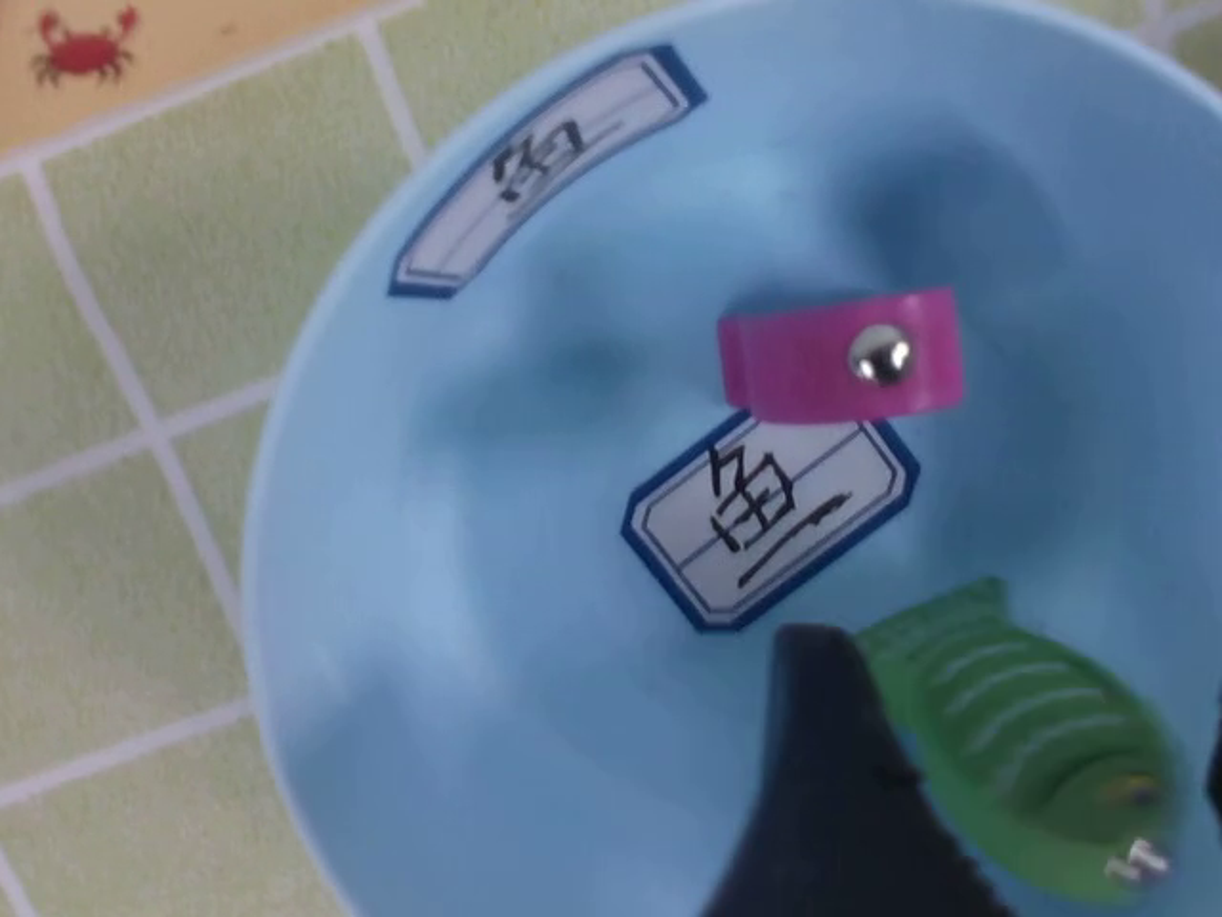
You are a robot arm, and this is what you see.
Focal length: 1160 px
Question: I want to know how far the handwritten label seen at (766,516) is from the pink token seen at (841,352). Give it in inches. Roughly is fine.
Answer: Around 2 in.

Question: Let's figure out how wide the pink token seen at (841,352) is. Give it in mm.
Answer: Approximately 12 mm.

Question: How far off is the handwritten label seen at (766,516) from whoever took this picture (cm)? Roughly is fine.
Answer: About 16 cm from the camera.

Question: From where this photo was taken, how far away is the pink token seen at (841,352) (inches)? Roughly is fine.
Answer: Close to 5 in.

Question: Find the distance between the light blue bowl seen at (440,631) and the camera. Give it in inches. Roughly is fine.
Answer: Roughly 6 in.

